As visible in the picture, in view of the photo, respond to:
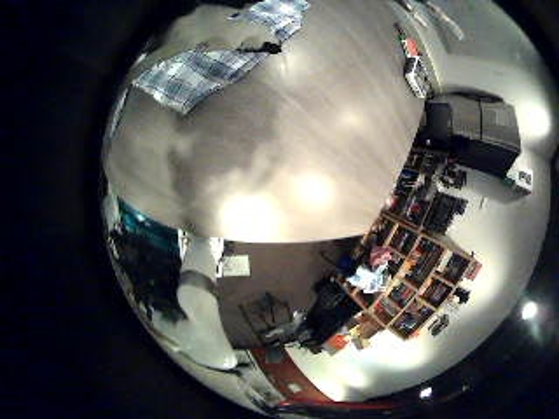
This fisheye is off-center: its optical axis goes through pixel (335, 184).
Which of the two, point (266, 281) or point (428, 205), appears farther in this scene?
point (428, 205)

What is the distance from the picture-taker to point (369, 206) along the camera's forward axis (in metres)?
0.490

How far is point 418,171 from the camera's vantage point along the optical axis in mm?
1825

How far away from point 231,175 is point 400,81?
0.632 m

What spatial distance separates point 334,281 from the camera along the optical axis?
1.783 meters

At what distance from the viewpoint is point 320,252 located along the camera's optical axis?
1.521 meters

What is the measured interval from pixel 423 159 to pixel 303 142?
2.109 metres

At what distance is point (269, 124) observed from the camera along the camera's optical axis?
0.214m

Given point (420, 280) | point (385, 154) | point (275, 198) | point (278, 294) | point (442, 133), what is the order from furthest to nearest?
point (420, 280), point (278, 294), point (442, 133), point (385, 154), point (275, 198)

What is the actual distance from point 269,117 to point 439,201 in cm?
211.2

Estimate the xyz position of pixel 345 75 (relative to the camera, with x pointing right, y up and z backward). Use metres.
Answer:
(0.024, 0.270, -0.267)

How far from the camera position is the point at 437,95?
1320mm

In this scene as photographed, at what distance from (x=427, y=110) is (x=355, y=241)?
201.4 centimetres

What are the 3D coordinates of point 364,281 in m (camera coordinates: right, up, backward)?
(0.275, -0.932, -1.059)

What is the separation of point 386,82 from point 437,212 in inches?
75.06

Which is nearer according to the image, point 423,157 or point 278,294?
point 278,294

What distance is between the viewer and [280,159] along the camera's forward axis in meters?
0.247

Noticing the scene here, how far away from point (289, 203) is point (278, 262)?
1293 mm

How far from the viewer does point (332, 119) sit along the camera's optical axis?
0.289 meters

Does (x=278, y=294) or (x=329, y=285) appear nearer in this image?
(x=278, y=294)

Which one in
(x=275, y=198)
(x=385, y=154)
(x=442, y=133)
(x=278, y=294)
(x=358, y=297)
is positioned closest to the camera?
(x=275, y=198)

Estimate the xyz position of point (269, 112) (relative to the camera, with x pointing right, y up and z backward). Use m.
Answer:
(-0.120, 0.132, -0.206)

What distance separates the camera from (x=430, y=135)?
1.223 meters
